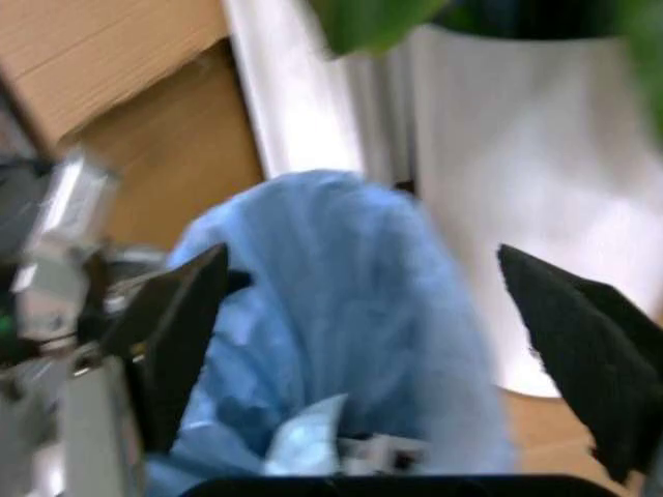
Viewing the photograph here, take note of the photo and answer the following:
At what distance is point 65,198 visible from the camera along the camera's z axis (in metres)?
0.19

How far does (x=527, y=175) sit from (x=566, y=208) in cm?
4.7

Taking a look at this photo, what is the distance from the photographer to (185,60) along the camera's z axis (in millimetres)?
557

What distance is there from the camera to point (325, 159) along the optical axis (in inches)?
24.40

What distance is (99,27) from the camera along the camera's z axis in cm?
48.8

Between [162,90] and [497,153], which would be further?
[162,90]

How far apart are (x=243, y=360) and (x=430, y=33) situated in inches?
12.30

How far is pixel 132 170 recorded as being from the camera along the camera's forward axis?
60.4 centimetres

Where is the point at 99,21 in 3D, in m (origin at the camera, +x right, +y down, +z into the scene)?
(-0.336, -0.254, 0.487)

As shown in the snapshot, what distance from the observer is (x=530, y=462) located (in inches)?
18.25

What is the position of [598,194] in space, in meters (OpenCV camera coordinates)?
(0.258, -0.039, 0.309)

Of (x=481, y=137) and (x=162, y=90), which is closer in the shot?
(x=481, y=137)

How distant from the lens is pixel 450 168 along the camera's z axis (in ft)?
1.31

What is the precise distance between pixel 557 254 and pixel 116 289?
425 mm

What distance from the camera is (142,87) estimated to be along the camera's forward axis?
52.6 centimetres

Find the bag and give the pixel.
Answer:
(342, 300)

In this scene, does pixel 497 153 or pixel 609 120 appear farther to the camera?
pixel 497 153

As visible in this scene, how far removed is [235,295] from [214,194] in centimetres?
48.9
